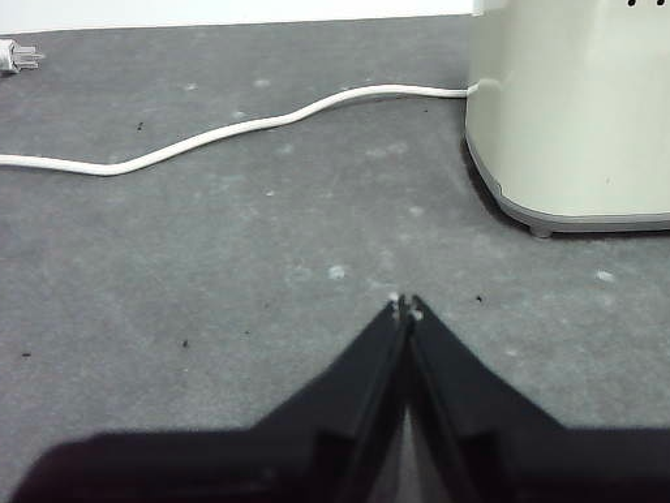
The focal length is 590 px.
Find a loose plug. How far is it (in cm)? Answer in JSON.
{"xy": [8, 56], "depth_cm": 54.9}
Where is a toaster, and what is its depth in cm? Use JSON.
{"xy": [644, 59], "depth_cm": 28.0}
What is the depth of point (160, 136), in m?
0.46
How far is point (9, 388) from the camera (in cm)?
25.9
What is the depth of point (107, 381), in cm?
26.2
